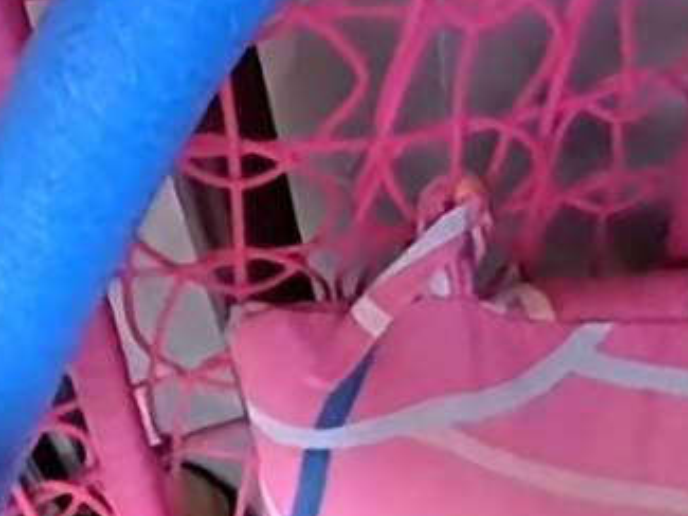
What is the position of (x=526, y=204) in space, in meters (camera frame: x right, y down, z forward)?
(0.063, -0.019, 0.476)

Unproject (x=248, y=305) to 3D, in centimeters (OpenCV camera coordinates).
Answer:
(-3.3, 1.7, 48.2)

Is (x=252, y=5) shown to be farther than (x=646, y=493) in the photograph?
No

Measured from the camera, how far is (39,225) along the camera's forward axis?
0.282m

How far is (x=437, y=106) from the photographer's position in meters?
0.588

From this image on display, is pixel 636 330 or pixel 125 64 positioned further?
pixel 636 330

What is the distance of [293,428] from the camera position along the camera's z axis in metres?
0.487

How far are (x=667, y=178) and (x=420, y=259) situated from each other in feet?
0.323

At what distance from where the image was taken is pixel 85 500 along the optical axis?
55.0 centimetres

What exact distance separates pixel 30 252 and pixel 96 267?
0.046 feet

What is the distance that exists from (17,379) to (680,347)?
24.3 centimetres

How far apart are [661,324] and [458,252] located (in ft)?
0.245

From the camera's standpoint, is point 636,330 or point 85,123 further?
point 636,330

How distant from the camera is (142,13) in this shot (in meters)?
0.259

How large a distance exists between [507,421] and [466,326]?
3.6 cm

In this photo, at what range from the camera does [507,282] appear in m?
0.535

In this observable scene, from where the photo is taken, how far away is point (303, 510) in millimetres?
510

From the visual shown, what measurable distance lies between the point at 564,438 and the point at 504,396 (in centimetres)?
2.8

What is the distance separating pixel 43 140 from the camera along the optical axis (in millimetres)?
274

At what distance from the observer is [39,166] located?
277mm

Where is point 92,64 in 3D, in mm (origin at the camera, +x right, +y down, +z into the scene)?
(-48, -37, 266)
